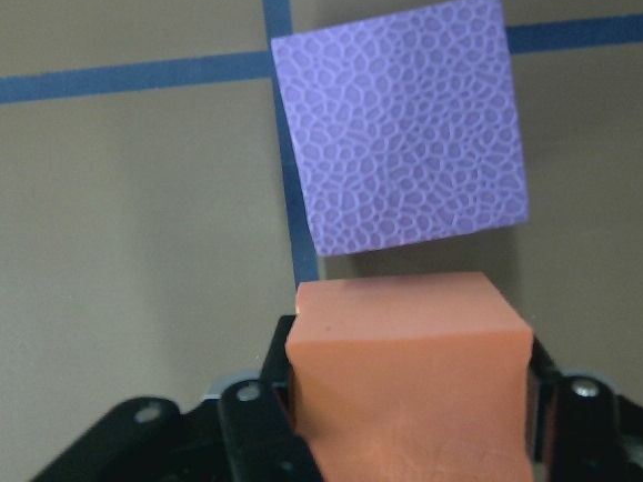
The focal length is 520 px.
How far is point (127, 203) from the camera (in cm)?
20.8
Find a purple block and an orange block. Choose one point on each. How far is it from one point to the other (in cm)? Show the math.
Purple block: pixel (402, 138), depth ≈ 13.6 cm
Orange block: pixel (405, 382), depth ≈ 12.8 cm
Gap in the image plane ≈ 6.2 cm
Depth gap = 13.6 - 12.8 = 0.8 cm
Straight-line distance = sqrt(gap in the image plane^2 + depth gap^2) = sqrt(6.2^2 + 0.8^2) = 6.3 cm
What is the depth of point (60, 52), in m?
0.20
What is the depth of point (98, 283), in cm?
21.6
